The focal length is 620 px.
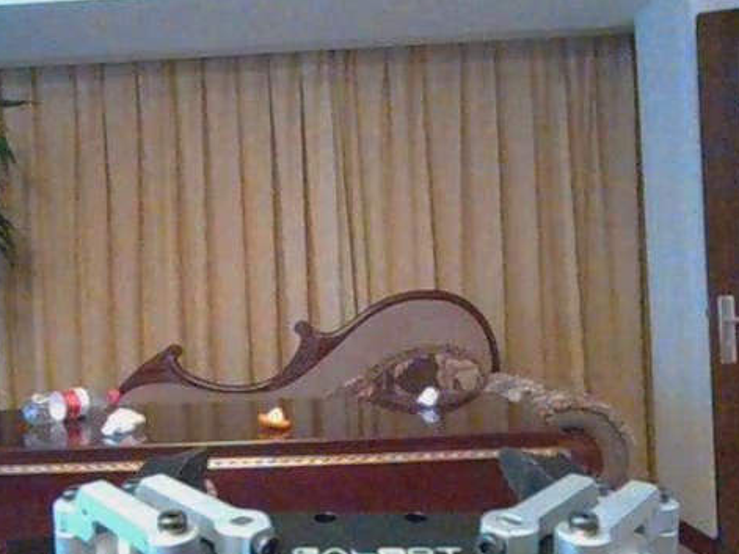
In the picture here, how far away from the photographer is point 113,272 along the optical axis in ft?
10.191

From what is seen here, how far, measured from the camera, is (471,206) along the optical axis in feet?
10.580

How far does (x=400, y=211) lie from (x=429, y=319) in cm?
81.1

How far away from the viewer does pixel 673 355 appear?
8.574ft

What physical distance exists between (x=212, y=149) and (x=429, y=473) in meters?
2.544

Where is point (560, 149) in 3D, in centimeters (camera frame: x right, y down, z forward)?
(97.3, -64.5, 325.6)

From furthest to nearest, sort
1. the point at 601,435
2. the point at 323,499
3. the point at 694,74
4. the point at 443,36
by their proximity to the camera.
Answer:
the point at 443,36, the point at 694,74, the point at 601,435, the point at 323,499

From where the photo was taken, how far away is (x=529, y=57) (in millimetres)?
3295

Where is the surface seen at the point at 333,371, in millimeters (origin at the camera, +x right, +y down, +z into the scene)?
(-151, 396, 2554)

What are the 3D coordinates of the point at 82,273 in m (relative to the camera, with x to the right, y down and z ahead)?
(-1.490, -0.018, 3.097)

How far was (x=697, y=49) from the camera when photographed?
2.343 meters

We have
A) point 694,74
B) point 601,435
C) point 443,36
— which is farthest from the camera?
point 443,36

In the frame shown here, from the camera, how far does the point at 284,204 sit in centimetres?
313.8

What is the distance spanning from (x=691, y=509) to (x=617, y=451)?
1000mm

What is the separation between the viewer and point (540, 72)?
10.801 feet

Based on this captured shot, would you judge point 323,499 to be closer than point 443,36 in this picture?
Yes

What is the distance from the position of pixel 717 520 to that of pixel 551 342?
114.7cm

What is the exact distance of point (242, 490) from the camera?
97.8 cm

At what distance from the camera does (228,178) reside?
3.150 meters

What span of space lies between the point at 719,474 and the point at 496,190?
1.633 metres

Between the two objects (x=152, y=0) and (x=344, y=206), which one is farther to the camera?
(x=344, y=206)

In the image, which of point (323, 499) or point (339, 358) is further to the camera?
point (339, 358)

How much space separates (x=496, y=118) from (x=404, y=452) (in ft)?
8.487
